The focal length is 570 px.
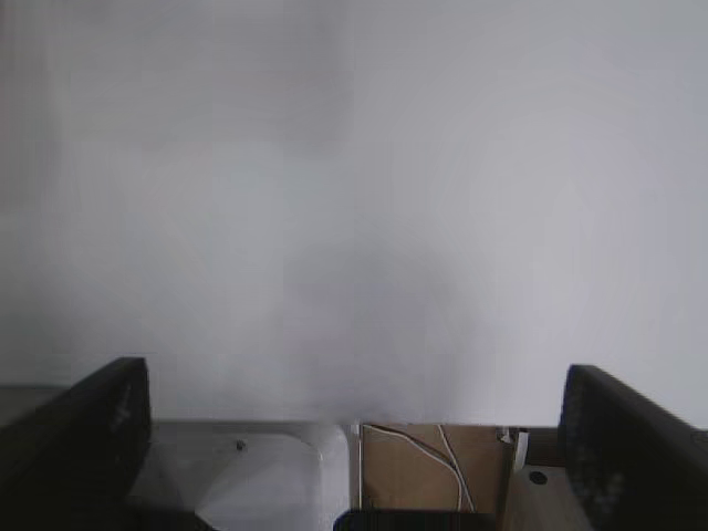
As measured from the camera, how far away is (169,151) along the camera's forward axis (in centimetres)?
26.8

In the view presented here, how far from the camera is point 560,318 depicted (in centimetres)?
28.6

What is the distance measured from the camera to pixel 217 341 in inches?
11.76

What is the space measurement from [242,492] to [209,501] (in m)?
0.031

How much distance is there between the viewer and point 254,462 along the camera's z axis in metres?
0.485

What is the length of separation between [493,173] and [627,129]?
0.062 meters

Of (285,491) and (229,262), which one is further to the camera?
(285,491)

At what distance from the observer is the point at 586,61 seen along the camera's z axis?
24.8 cm

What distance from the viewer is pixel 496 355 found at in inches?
11.59

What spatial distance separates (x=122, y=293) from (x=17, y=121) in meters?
0.094

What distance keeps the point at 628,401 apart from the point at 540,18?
0.196 m

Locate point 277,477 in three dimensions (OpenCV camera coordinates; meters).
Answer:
(-0.058, 0.192, 0.489)

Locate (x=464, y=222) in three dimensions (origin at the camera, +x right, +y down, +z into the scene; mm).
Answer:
(58, -15, 273)

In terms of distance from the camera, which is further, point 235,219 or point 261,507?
point 261,507

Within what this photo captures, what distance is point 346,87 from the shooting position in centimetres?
25.5

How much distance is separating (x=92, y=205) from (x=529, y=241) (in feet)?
0.700

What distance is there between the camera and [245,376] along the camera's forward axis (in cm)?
30.5

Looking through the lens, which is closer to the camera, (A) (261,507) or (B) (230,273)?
(B) (230,273)

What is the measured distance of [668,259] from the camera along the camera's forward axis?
274 mm

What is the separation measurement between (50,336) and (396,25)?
23.5 centimetres

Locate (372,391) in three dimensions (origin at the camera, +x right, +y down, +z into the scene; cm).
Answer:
(1.5, 7.4, 30.4)
